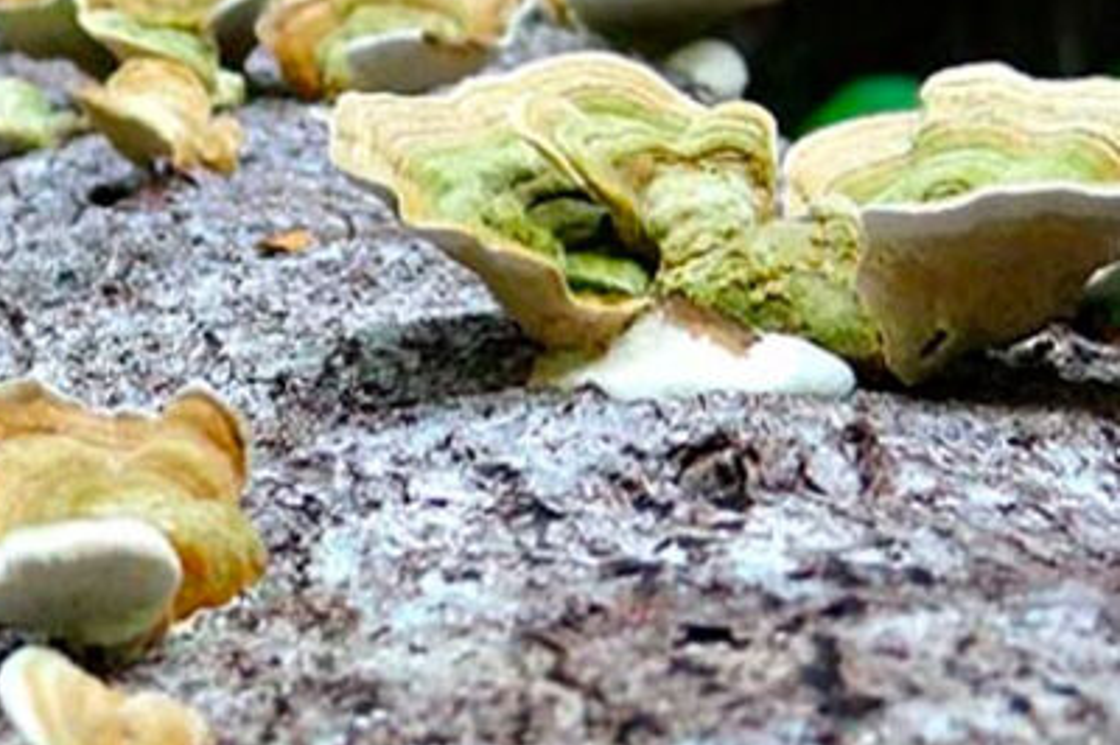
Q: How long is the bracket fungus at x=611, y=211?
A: roughly 8.8 centimeters
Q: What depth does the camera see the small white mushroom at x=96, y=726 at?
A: roughly 50.8 centimeters
